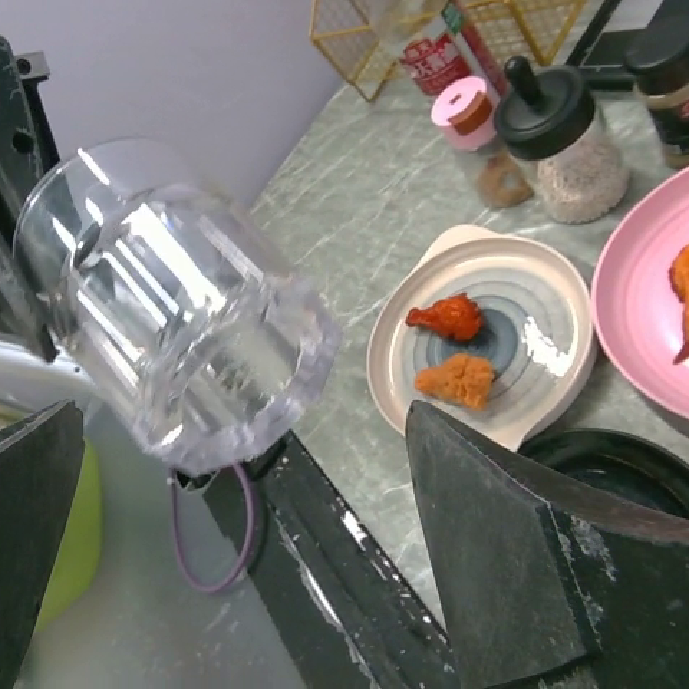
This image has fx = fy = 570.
Relative position in the image: is the orange nugget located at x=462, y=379 right or left of the black plate located at x=616, y=462?
Answer:
left
For the orange nugget to end up at the pink plate located at x=635, y=305, does it shift right or left?
Answer:
right
is the orange nugget too wide for a gripper opening of 0.05 metres?
Answer:
no
With respect to the picture, does the black plate located at x=616, y=462 head down or up to reach the pink plate located at x=635, y=305?
Answer:
up
